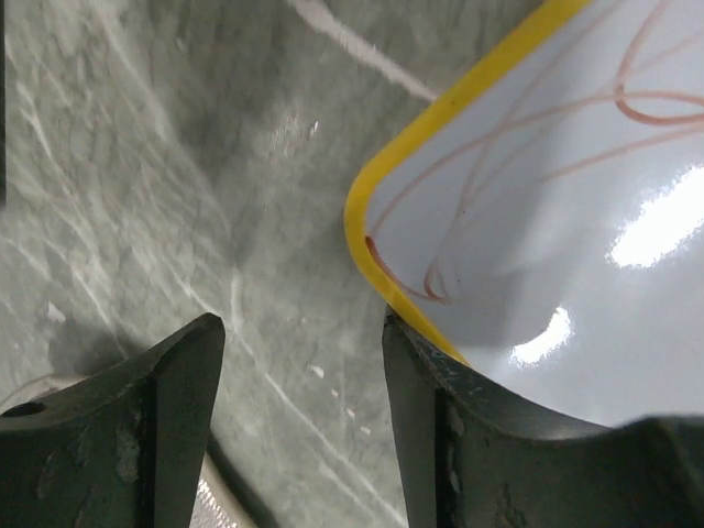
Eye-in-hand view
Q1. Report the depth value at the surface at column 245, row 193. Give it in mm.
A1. Approx. 147 mm

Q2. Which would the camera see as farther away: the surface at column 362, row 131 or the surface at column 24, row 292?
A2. The surface at column 24, row 292

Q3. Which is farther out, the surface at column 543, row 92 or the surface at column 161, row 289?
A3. The surface at column 161, row 289

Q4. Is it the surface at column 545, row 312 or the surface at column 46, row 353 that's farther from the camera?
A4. The surface at column 46, row 353

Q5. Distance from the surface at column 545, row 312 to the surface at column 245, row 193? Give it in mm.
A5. Approx. 94 mm

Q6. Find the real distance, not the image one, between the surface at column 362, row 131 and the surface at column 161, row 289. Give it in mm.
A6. Approx. 106 mm

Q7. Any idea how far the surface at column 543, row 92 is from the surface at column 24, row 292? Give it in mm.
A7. Approx. 234 mm

